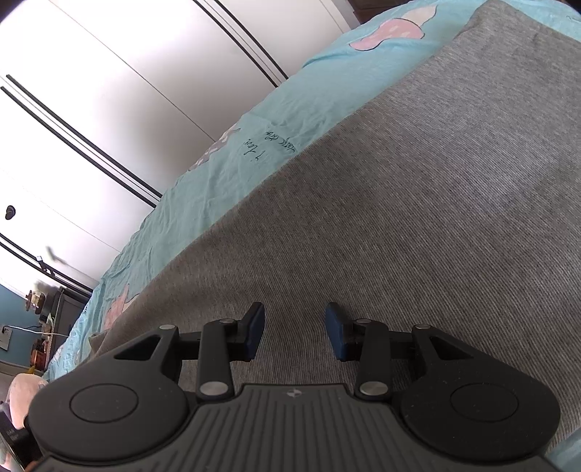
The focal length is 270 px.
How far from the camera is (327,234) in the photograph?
0.164 m

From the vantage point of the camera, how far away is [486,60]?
0.480ft

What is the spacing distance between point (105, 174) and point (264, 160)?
4.133 ft

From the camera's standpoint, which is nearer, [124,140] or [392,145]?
[392,145]

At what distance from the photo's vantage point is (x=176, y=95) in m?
1.004

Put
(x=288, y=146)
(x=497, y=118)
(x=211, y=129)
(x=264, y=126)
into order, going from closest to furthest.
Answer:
(x=497, y=118) → (x=288, y=146) → (x=264, y=126) → (x=211, y=129)

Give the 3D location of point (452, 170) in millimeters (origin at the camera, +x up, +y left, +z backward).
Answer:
(42, -88, -133)

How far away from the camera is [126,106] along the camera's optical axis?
3.098 ft

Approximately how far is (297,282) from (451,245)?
89 mm

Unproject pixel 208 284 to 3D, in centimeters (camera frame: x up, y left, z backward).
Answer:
(-2.9, 6.3, -18.7)

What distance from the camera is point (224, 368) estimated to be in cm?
6.6

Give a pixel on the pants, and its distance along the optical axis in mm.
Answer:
(417, 217), 135 mm

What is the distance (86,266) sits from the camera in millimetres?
1335

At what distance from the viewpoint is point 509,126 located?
0.393 feet

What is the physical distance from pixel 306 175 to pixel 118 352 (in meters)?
0.166

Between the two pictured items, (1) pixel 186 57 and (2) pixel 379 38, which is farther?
(1) pixel 186 57

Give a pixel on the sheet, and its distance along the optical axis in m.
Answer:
(225, 174), 0.319 m

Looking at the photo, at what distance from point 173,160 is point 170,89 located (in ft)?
1.178

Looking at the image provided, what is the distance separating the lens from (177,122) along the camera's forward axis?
1.085 metres
